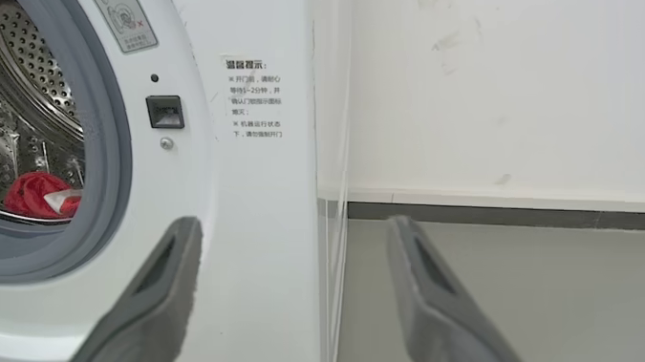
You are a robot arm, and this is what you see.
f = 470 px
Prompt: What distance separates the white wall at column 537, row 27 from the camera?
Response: 79.5 cm.

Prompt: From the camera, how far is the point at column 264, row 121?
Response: 27.8 cm.

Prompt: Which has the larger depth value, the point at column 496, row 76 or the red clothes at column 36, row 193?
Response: The point at column 496, row 76.

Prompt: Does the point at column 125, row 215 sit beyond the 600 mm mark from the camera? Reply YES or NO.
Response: NO.

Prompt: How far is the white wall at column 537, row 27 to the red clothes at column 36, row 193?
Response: 77.2 cm.

